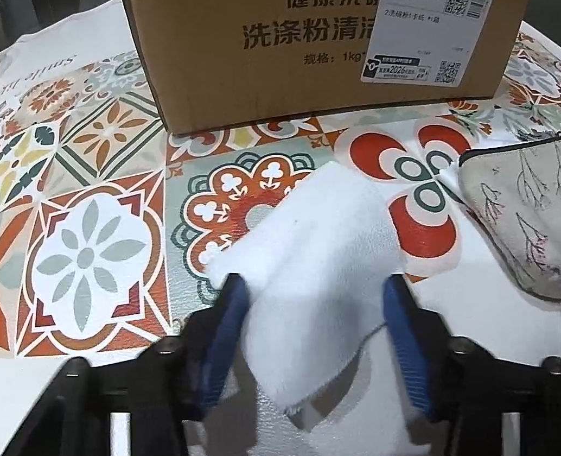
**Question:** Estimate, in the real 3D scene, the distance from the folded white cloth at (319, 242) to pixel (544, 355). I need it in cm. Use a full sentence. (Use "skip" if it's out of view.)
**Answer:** The 3D distance between the folded white cloth at (319, 242) and pixel (544, 355) comes to 11.1 cm.

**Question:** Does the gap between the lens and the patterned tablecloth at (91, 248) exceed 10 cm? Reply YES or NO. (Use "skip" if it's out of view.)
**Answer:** YES

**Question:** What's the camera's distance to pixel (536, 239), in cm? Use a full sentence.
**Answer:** The scene depth at pixel (536, 239) is 10.9 cm.

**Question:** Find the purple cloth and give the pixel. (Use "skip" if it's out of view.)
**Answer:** skip

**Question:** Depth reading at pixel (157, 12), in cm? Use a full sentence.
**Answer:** In camera coordinates, pixel (157, 12) has a depth of 12.0 cm.

